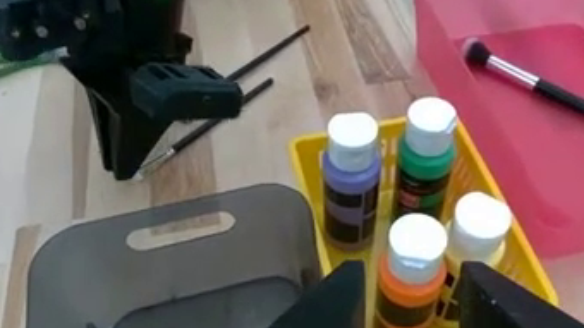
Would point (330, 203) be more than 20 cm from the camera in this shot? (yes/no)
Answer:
yes
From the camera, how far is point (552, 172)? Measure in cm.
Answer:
39.9 cm
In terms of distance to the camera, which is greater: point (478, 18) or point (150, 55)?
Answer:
point (478, 18)
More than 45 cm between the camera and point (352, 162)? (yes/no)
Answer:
no
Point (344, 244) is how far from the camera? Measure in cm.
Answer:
35.7 cm
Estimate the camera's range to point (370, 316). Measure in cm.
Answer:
33.3 cm
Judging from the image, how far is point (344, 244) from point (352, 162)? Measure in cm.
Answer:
7.7 cm
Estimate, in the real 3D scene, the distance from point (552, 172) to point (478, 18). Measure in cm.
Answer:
16.9 cm
